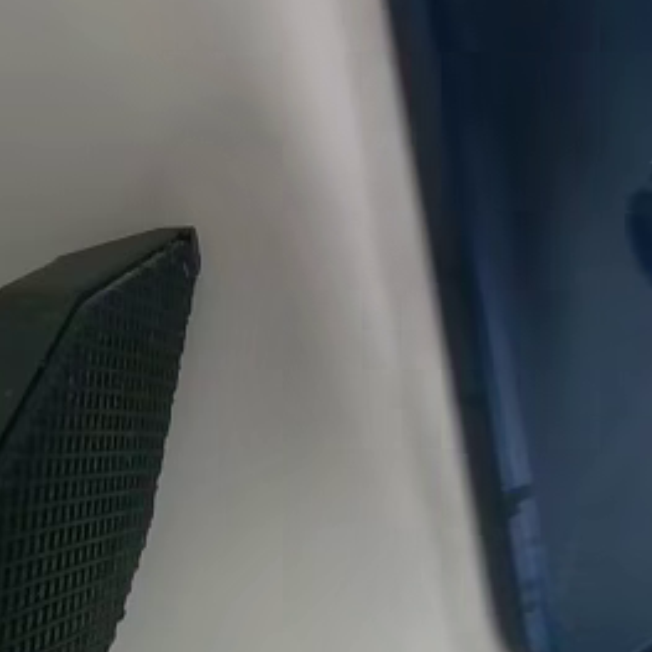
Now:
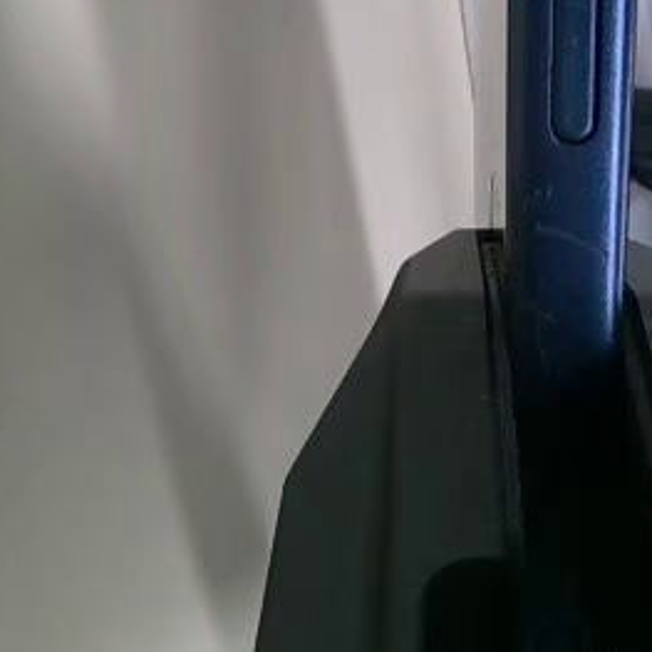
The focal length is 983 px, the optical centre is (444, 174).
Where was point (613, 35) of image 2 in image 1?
moved
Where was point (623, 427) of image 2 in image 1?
on the gripper
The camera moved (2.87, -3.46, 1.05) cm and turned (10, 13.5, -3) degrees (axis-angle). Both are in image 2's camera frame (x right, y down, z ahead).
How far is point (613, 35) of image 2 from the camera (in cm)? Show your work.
Match in image 1: it moved, so can't triangulate
Estimated depth ≈ 7.2 cm
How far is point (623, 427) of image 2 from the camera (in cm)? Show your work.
Match in image 1: it moves with the camera, so can't triangulate
Estimated depth ≈ 7.1 cm
